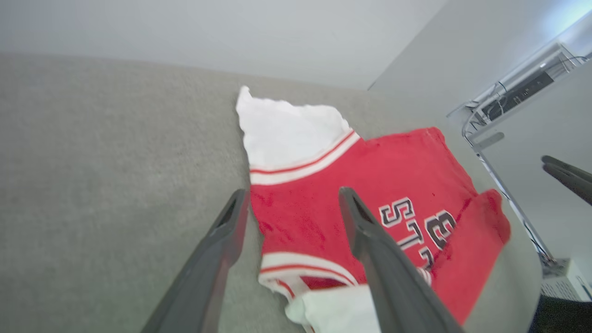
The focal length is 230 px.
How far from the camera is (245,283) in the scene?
17.8 centimetres

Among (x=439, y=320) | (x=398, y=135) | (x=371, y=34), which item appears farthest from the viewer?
(x=371, y=34)

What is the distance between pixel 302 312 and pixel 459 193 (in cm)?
35.6

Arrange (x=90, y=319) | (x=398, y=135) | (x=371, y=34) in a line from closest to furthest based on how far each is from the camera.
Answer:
(x=90, y=319), (x=398, y=135), (x=371, y=34)

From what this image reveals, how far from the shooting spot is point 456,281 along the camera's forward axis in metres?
0.262

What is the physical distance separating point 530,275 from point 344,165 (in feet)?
1.419

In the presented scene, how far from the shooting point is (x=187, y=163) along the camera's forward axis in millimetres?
215

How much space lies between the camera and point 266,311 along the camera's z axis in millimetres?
174

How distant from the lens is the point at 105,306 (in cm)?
13.9

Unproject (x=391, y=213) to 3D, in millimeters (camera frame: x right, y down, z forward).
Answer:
(116, 67, 272)

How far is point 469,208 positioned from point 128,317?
17.93 inches

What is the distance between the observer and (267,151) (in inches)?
9.67

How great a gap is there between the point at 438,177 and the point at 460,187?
0.057 meters

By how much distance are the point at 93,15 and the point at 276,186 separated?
0.359 m

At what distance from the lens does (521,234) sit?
439 millimetres

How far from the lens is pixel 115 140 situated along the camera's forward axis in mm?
201

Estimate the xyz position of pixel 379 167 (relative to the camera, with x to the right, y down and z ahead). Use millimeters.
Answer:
(115, 12, 311)

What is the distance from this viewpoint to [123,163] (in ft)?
0.632

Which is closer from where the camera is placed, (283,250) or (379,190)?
(283,250)

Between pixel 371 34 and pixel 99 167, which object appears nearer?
pixel 99 167

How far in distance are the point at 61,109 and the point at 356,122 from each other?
1.174 feet

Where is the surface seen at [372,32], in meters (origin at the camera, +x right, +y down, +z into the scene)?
(0.192, -0.317, 0.560)
